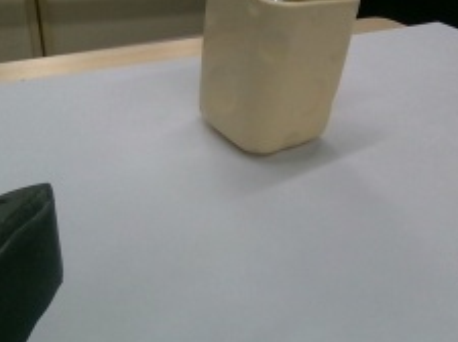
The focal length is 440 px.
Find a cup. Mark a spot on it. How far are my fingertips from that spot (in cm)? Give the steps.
Where the fingertips would meet: pixel (258, 200), depth: about 11.4 cm
Cup: pixel (277, 58), depth: about 26.6 cm
Ahead = object depth - fingertip depth = 26.6 - 11.4 = 15.2 cm
Right of the fingertips: about 2.5 cm
Down from the fingertips: about -7.6 cm
Distance = sqrt(ahead^2 + right^2 + down^2) = sqrt(15.2^2 + 2.5^2 + (-7.6)^2) = 17.2 cm
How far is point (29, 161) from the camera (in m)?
0.285
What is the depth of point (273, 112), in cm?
28.9
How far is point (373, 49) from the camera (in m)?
0.534
